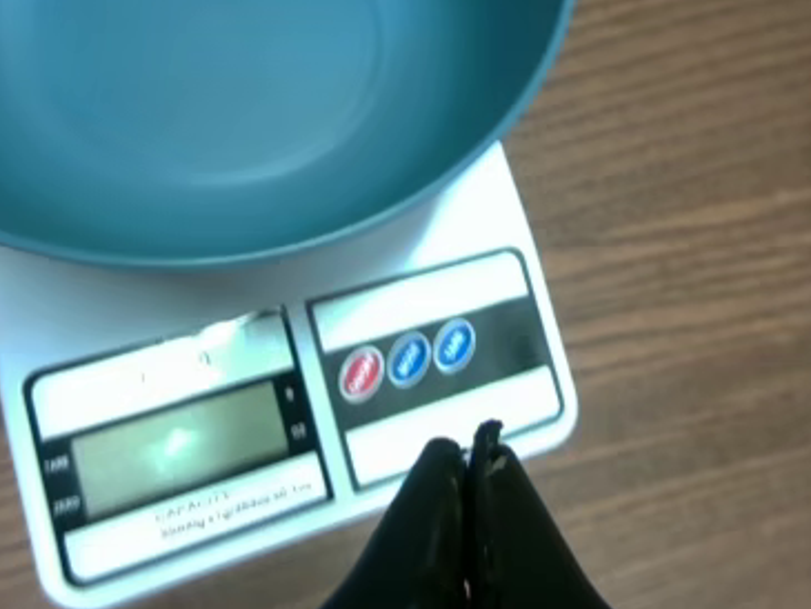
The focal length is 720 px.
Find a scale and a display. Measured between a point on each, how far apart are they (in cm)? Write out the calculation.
Scale: at (232, 398), depth ≈ 19.5 cm
Display: at (192, 443), depth ≈ 19.1 cm
Offset in the image plane ≈ 1.4 cm
Depth offset = 19.5 − 19.1 = 0.4 cm
Distance = √(offset in the image plane² + depth offset²) = √(1.4² + 0.4²) = 1.5 cm
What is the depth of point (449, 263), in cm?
21.9
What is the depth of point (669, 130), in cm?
27.9
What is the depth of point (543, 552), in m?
0.065
